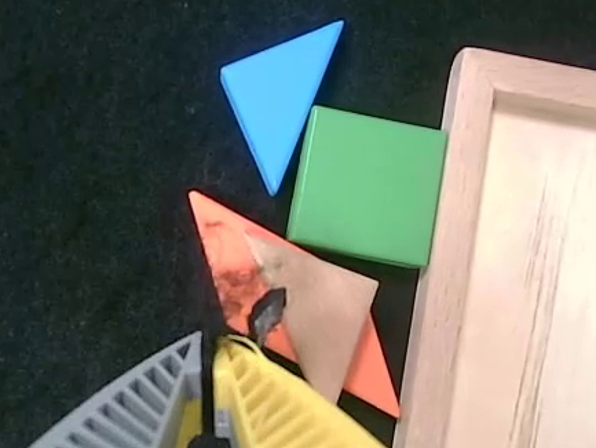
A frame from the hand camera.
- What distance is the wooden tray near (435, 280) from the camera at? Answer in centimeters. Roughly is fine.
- I'd say 16 centimeters.
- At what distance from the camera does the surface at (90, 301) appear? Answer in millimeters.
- I'd say 149 millimeters.
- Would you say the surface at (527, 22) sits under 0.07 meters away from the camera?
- no
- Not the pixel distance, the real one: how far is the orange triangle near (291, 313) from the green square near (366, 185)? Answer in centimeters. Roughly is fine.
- That's roughly 4 centimeters.
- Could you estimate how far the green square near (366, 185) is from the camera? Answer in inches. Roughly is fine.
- Estimated at 6 inches.
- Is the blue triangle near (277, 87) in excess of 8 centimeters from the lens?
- yes
